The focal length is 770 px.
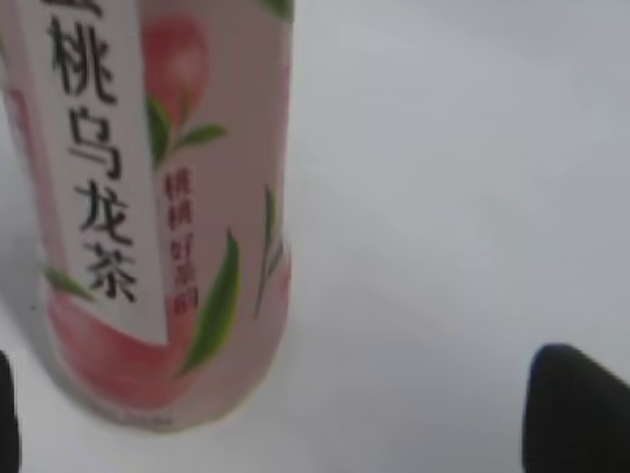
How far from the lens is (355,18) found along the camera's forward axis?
341 millimetres

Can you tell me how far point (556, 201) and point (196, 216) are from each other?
15.9 centimetres

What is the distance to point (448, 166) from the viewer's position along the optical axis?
275 mm

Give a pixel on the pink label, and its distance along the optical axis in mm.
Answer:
[139,122], 127 mm

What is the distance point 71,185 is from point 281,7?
0.052 metres

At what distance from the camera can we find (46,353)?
21.0 centimetres

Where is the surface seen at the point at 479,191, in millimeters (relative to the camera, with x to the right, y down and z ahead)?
(55, -15, 267)

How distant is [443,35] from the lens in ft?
1.098

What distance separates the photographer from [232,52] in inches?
4.91

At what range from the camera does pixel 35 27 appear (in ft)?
0.390

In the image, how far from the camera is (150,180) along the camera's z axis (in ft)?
0.447

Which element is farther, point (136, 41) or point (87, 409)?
point (87, 409)

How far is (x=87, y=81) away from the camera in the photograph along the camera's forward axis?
0.404 ft

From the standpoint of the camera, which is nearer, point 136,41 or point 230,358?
point 136,41

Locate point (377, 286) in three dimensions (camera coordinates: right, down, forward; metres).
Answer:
(0.018, 0.015, 0.235)

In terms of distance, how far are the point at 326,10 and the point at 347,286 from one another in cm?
16.1

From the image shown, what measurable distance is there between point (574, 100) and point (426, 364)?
0.146 meters

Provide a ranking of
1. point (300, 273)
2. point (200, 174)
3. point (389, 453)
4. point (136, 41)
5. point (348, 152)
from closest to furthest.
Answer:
1. point (136, 41)
2. point (200, 174)
3. point (389, 453)
4. point (300, 273)
5. point (348, 152)
